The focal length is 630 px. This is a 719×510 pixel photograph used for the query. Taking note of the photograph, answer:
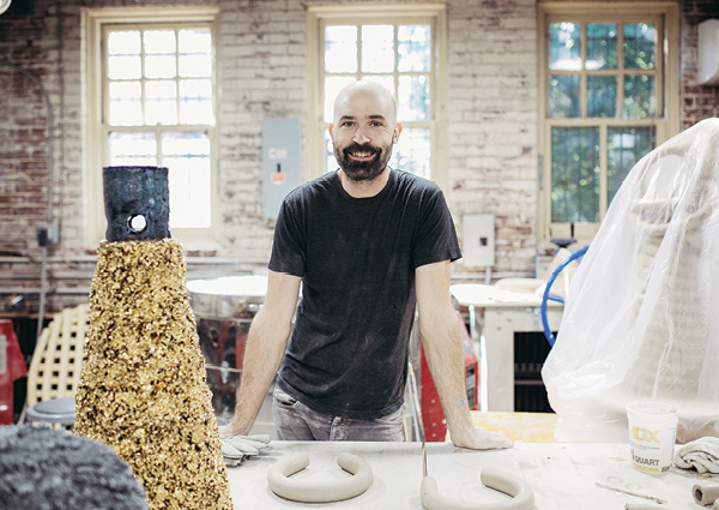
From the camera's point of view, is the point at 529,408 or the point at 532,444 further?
the point at 529,408

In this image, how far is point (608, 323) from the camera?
5.67 feet

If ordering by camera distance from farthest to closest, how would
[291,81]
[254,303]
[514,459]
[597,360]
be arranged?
[291,81], [254,303], [597,360], [514,459]

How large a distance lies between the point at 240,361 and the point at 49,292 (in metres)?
2.84

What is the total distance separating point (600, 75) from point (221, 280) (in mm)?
3317

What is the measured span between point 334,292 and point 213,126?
3559mm

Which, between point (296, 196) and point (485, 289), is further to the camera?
point (485, 289)

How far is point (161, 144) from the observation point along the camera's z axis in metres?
5.00

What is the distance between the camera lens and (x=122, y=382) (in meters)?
0.68

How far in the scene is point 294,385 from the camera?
5.89ft

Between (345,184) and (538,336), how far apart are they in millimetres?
2749

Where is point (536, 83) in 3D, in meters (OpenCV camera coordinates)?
(1.33, -1.29, 4.74)

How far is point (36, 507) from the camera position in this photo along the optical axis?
362mm

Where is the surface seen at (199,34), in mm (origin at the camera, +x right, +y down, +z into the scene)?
(-1263, -1740, 4965)

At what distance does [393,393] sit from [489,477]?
732 mm

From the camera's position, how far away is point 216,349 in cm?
277

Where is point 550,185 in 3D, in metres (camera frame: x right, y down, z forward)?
(1.48, -0.54, 4.88)

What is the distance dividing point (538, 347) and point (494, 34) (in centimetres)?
234

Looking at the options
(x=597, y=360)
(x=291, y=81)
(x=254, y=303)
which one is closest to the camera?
(x=597, y=360)

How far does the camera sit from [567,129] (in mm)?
4891

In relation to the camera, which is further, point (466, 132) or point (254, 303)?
point (466, 132)

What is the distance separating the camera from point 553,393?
173cm

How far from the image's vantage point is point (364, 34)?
489 cm
